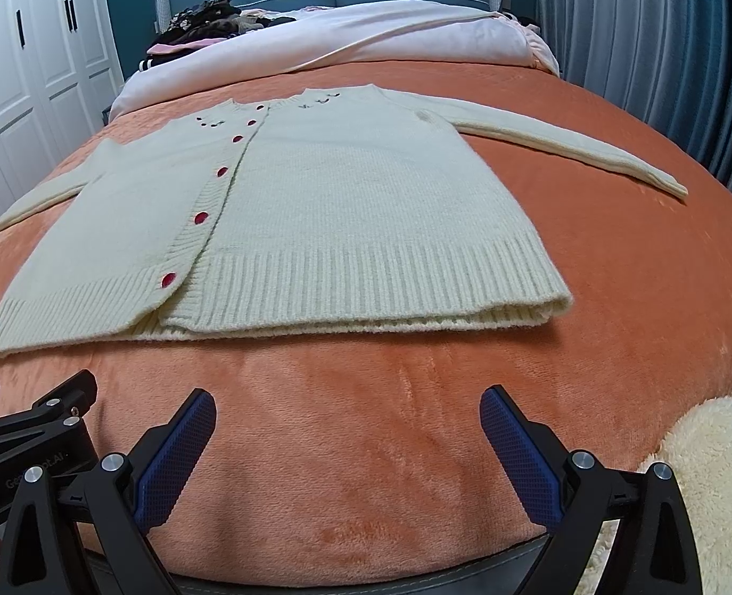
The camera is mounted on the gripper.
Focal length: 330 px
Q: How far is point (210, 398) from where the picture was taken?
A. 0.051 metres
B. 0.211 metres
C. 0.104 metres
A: C.
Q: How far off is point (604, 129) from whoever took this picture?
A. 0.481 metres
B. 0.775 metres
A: A.
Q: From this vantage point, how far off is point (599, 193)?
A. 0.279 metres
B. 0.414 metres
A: A.
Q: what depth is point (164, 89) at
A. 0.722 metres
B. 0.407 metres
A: A.
